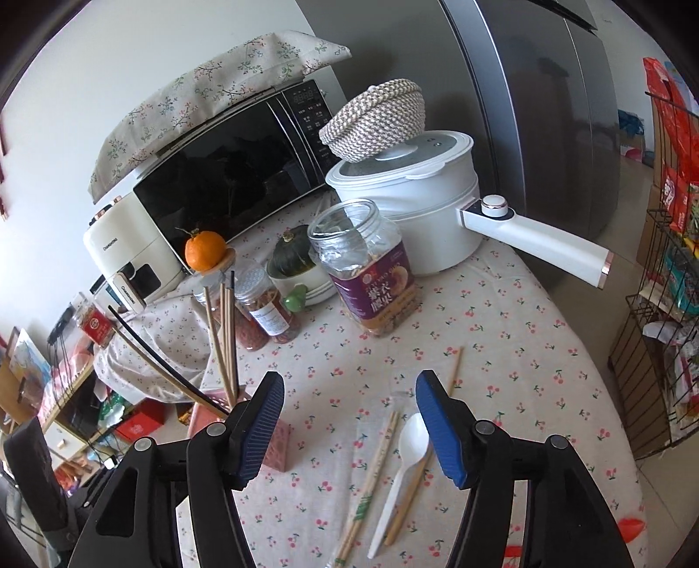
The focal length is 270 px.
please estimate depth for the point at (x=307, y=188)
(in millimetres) 545 mm.
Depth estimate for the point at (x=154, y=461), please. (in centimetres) 5.6 cm.
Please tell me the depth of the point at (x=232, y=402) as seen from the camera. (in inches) The camera is 9.3 in from the point at (x=232, y=402).
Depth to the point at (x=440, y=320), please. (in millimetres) Estimated at 346 mm.
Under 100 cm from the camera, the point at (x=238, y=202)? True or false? true
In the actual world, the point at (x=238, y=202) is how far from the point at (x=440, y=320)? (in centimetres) Around 45.7 cm.
